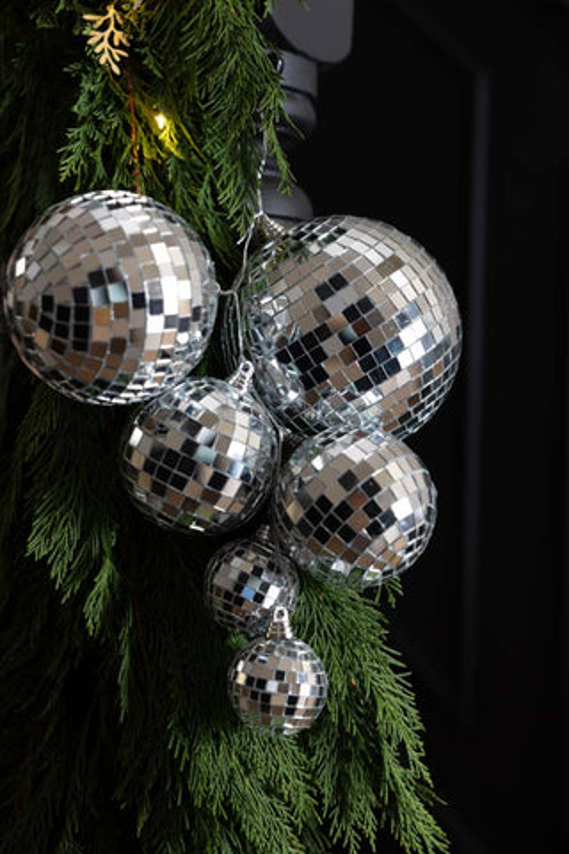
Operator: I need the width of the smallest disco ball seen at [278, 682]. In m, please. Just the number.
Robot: 0.049
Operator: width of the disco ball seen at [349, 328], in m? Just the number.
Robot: 0.121
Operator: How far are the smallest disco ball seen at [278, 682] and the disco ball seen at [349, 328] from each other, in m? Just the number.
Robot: 0.181
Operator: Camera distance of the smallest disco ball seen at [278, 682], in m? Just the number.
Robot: 0.737
